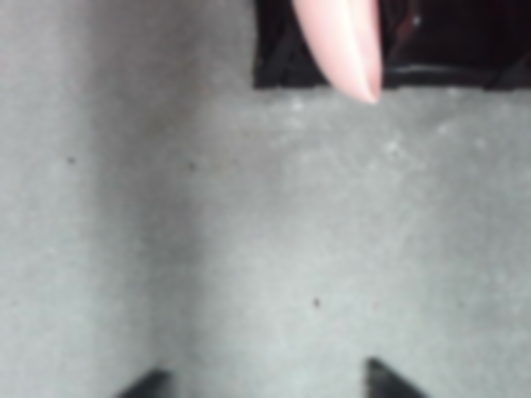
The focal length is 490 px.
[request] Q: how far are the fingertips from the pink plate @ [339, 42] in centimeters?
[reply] Approximately 15.4 cm.
